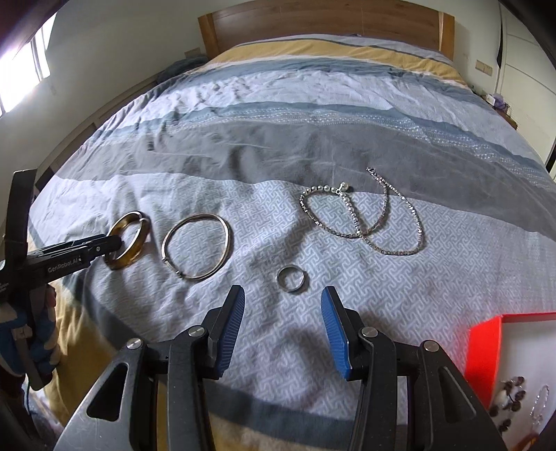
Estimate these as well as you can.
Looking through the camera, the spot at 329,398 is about 10.0 centimetres away.
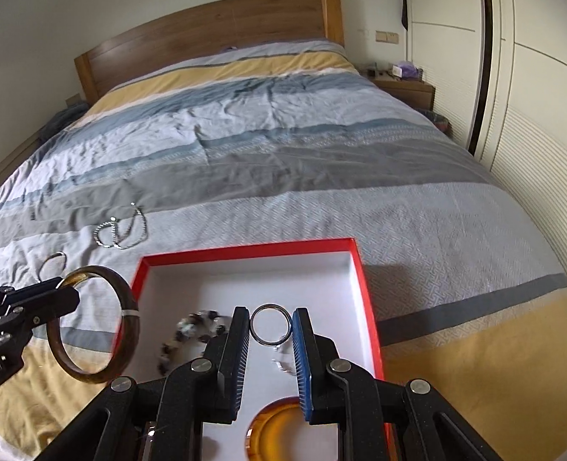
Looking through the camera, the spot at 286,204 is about 32.0 centimetres away.
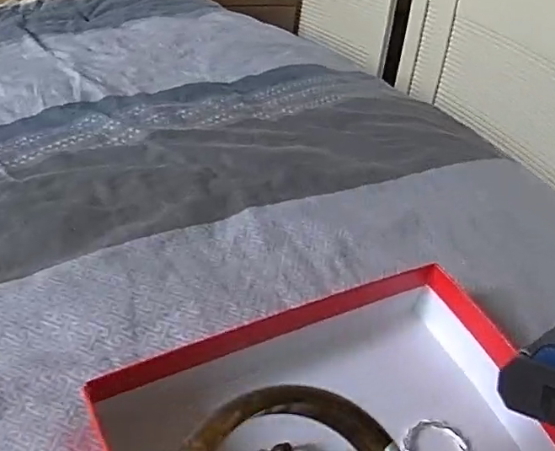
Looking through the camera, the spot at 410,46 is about 140.8 centimetres away.
